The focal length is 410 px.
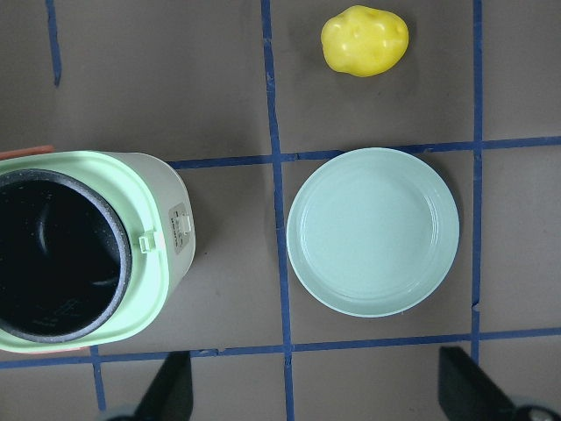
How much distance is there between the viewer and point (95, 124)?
477mm

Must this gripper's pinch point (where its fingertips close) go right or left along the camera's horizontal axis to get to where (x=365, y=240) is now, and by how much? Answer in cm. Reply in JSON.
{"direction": "right", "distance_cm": 8.6}

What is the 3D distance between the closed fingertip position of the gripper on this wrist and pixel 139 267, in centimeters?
21.7

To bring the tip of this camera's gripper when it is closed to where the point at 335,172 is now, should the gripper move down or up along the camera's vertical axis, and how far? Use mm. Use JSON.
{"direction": "up", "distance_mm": 101}

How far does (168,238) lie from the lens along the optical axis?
345mm

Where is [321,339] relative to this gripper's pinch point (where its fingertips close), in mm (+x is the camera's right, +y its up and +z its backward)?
(34, -109, -358)

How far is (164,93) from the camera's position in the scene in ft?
1.550

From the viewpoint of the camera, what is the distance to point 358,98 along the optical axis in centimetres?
47.3

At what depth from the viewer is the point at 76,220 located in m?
0.440

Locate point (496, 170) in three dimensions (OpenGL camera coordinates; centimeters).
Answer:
(25.3, 4.5, -48.5)

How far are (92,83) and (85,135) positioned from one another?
61 mm

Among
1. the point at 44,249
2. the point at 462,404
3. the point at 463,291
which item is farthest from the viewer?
the point at 463,291

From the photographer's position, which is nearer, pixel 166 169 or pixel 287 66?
pixel 166 169

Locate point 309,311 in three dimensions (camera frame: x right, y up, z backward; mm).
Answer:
(30, -132, -513)

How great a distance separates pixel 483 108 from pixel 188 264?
15.09 inches

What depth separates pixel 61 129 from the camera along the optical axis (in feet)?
1.568

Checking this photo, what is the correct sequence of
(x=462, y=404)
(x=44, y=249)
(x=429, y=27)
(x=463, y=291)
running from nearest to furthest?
(x=462, y=404) → (x=44, y=249) → (x=429, y=27) → (x=463, y=291)

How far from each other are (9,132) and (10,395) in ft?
1.120

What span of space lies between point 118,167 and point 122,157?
32 mm

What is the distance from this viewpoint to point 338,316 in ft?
1.684

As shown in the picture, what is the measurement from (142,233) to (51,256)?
0.544 ft

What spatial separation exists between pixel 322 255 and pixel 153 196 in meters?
0.229

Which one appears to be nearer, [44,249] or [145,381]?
[44,249]

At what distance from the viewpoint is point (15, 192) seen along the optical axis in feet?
1.128

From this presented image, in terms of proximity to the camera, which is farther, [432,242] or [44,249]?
[432,242]

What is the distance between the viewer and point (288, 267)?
1.654ft

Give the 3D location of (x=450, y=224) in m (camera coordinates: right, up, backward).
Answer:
(0.194, -0.019, -0.479)
